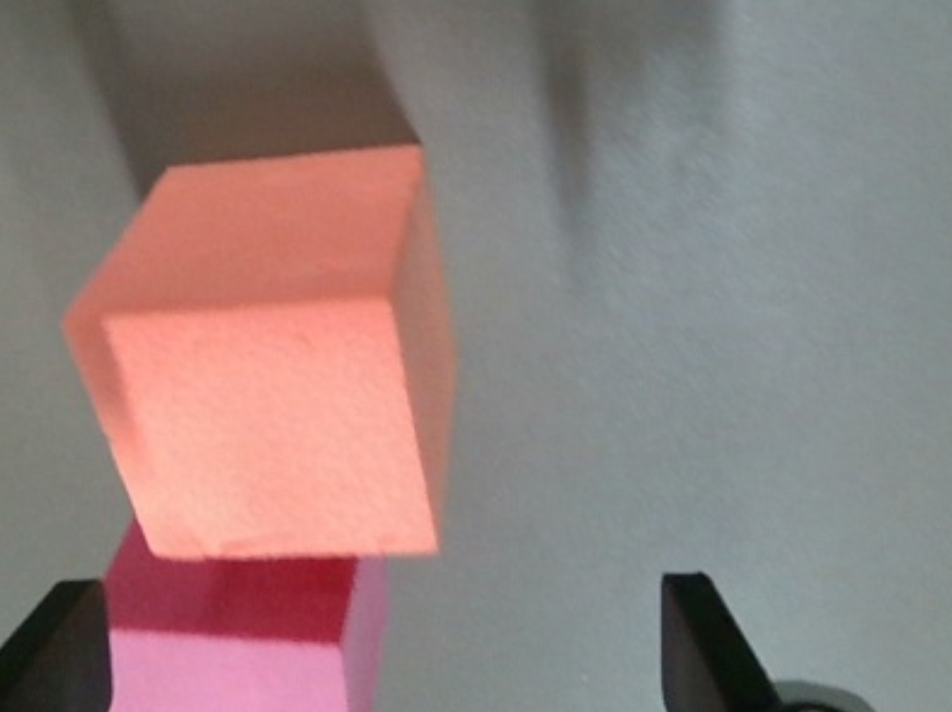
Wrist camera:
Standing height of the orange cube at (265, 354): 6 centimetres
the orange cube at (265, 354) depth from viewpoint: 16 centimetres
